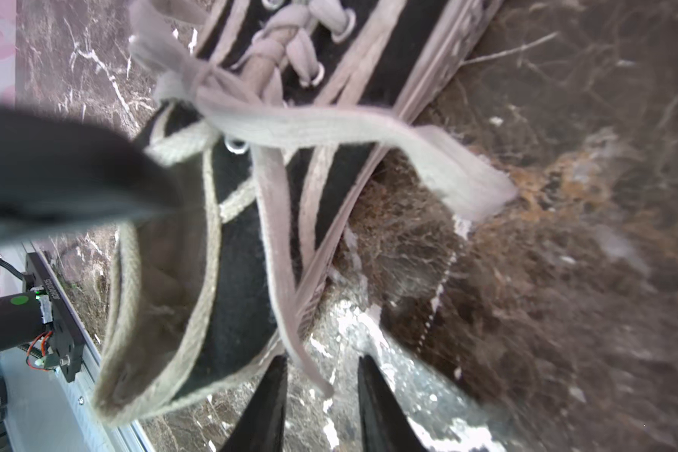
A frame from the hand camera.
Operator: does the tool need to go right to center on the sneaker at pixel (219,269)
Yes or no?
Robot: no
